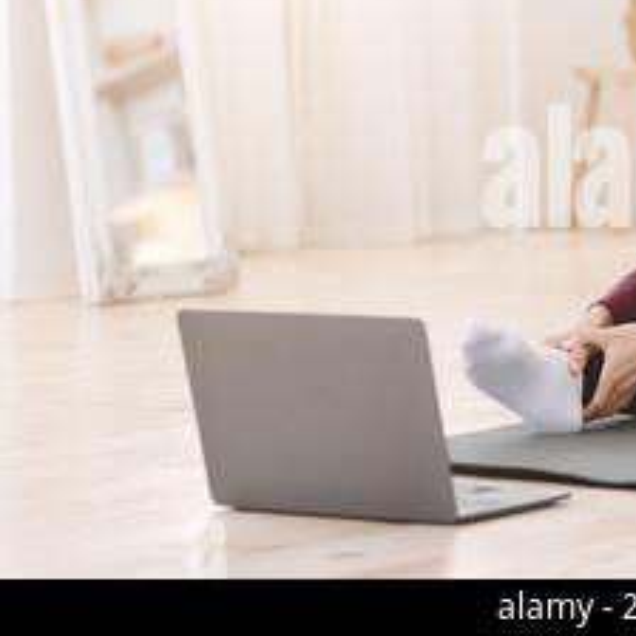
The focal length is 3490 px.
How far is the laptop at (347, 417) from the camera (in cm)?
347.2
